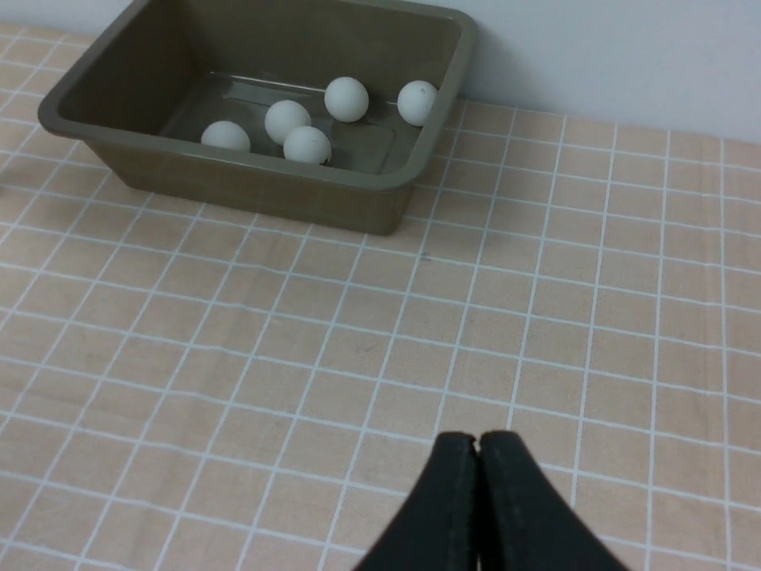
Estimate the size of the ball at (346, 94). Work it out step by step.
Actual span ≈ 3.9 cm
Edges: (346, 77), (346, 122)
Span in pixels = 122 - 77 = 45 px
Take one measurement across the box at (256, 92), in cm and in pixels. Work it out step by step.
Actual span ≈ 29.5 cm
Edges: (79, 60), (442, 127)
Span in pixels = √((442 - 79)² + (127 - 60)²) = 369 px
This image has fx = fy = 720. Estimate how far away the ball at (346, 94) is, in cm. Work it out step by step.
Distance = focal length · actual span / span in pixels = 720 · 3.9 / 45 = 62.4 cm
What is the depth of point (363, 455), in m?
0.474
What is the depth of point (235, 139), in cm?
60.6
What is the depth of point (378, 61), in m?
0.664
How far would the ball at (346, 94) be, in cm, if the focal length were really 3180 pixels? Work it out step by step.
Distance = focal length · actual span / span in pixels = 3180 · 3.9 / 45 = 275.6 cm
